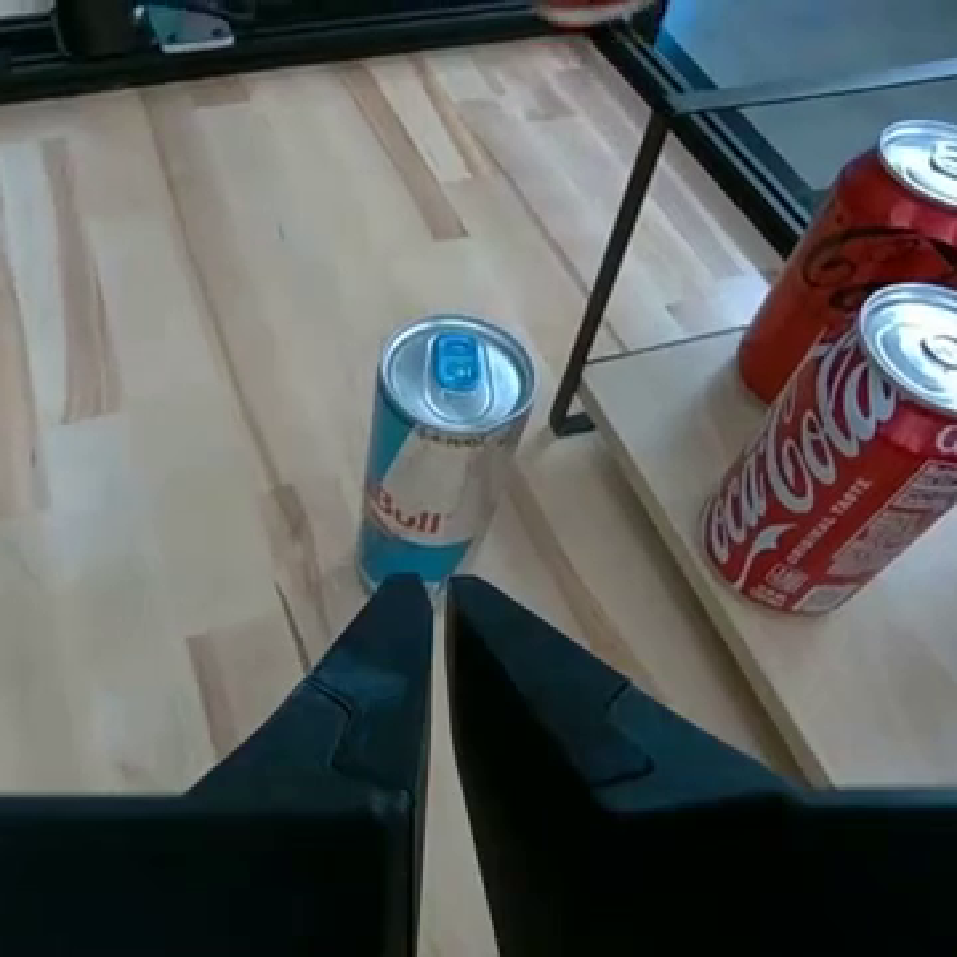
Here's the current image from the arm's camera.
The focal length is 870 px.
1. Suppose someone rolled the Coca-Cola can near <894, 426> directly at the blue Red Bull can near <458, 381>. Would it head toward the right or left of the photo?
left
2. Suppose the picture is reflected across a vertical line. Would the Coca-Cola can near <894, 426> then sit to the left or right of the blue Red Bull can near <458, 381>?
left
